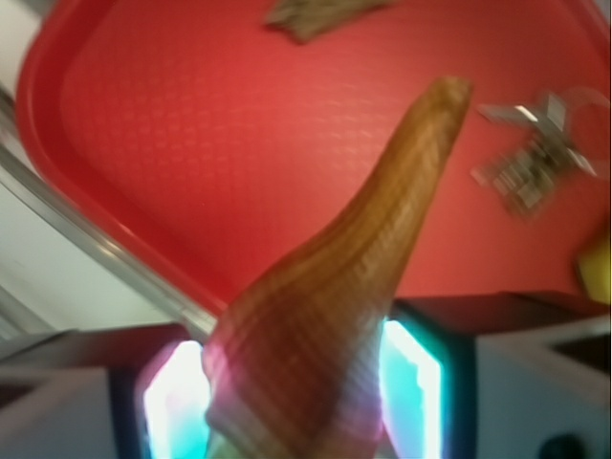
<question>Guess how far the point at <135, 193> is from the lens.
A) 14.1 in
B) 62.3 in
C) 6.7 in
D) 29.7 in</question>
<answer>C</answer>
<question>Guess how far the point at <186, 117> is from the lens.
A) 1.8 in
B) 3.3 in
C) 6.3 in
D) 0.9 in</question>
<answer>C</answer>
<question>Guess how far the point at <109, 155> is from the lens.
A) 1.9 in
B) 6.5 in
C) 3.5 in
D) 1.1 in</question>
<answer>B</answer>
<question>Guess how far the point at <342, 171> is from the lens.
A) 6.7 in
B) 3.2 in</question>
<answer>A</answer>
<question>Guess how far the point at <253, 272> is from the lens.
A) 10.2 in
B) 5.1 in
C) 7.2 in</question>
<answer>C</answer>
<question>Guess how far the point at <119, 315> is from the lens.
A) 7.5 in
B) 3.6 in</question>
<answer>A</answer>
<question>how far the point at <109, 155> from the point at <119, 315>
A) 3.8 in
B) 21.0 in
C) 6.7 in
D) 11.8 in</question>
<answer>A</answer>
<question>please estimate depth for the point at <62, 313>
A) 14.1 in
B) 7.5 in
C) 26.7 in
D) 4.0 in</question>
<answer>B</answer>
